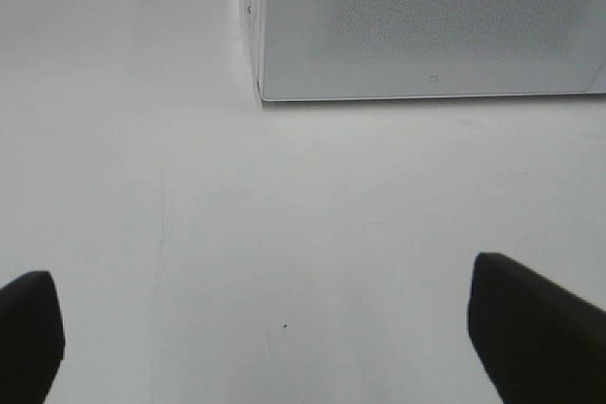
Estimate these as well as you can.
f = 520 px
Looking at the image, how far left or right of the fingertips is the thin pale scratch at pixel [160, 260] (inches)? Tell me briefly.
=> 3.3 inches left.
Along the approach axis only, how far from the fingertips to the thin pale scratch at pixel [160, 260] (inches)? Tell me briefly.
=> About 10.5 inches along the axis.
